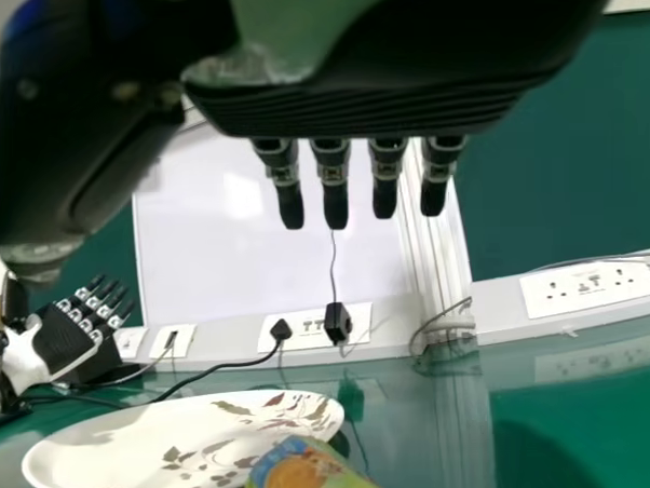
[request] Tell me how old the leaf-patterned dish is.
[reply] I can't tell the dish's age from the photo.
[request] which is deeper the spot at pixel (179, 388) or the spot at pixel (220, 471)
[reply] the spot at pixel (179, 388)
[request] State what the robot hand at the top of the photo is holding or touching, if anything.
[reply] The robot hand doesn't appear to be holding or touching anything.
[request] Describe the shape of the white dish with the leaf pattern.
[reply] The dish is oval.
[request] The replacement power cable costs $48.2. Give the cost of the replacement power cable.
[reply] The replacement power cable costs $48.2.
